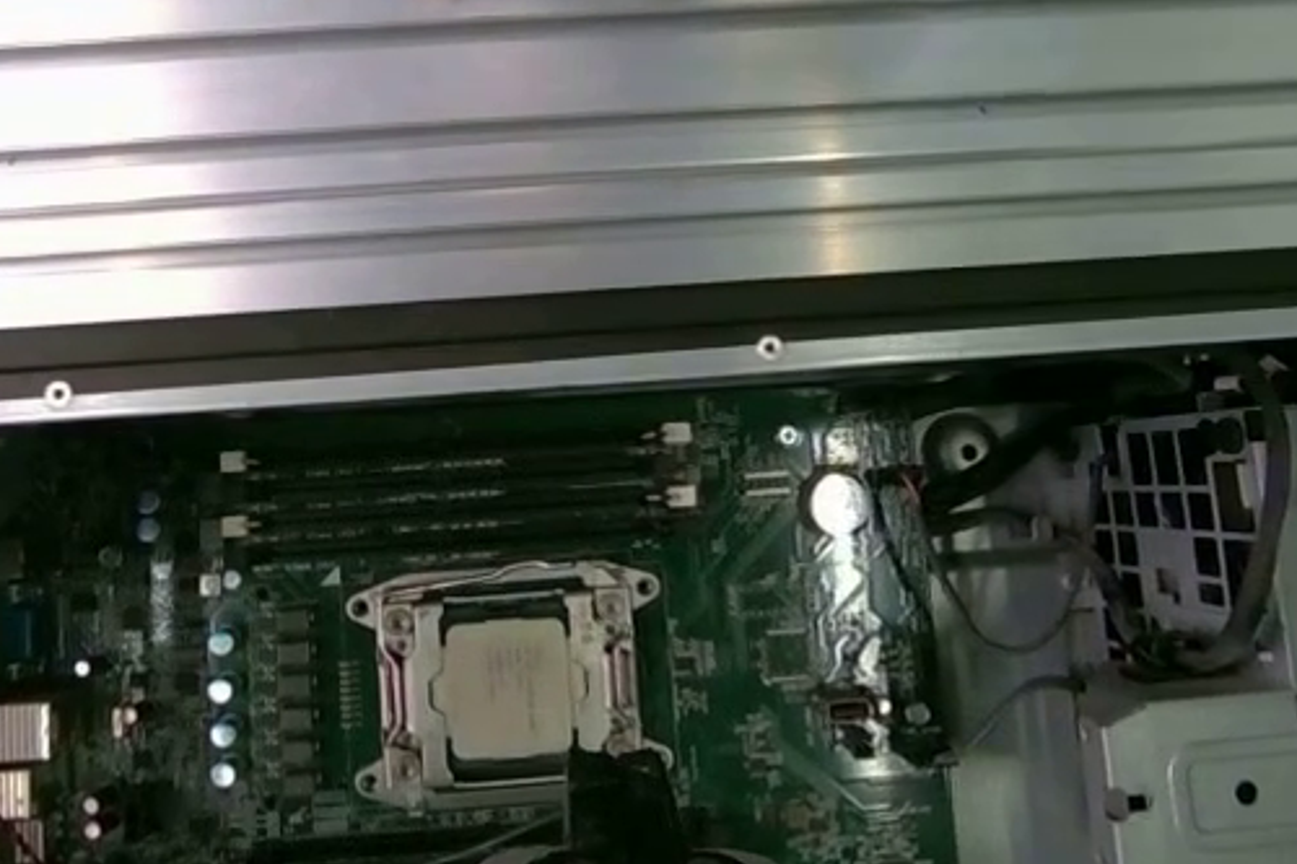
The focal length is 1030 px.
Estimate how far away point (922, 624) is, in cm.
34.4
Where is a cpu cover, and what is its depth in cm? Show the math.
Position in the image: (395, 686)
Edges: (379, 691), (635, 676)
Apparent size = sqrt((635 - 379)**2 + (691 - 676)**2) = 256 px
Real size ~ 8.3 cm
Distance from the camera = focal length * real size / apparent size = 1030 * 8.3 / 256 = 33.4 cm
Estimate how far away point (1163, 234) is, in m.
0.39
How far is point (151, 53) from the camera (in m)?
0.39
